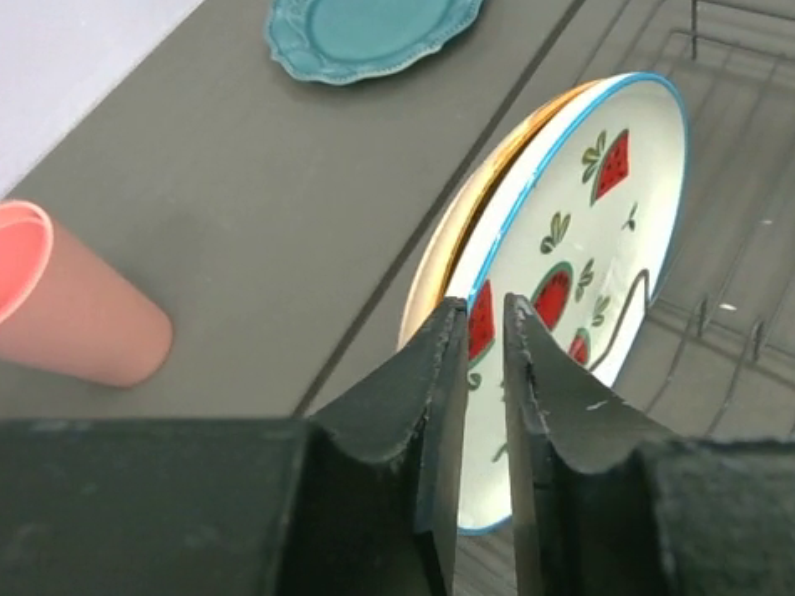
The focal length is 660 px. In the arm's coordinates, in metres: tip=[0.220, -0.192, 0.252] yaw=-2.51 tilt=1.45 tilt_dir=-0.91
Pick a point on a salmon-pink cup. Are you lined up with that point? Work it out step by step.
Salmon-pink cup: at (25, 295)
Where the gripper would land if lowered vertically: (598, 503)
Offset right in the image ≈ -0.276 m
Offset up in the image ≈ 0.088 m
Image right, in the arm's axes = (cos(yaw), sin(yaw)) = (cos(-2.51), sin(-2.51)) = (-0.807, -0.590)
Image up, in the arm's axes = (-sin(yaw), cos(yaw)) = (0.590, -0.807)
Move = offset right × image right + offset up × image up = -0.276 × (-0.807, -0.590) + 0.088 × (0.590, -0.807) = (0.275, 0.092) m
Target = tip + move = (0.220, -0.192) + (0.275, 0.092) = (0.495, -0.100) m
Distance to move = √(0.275² + 0.092²) = 0.290 m
Lined up (within 0.02 m)? 0.290 ≥ 0.02, so no
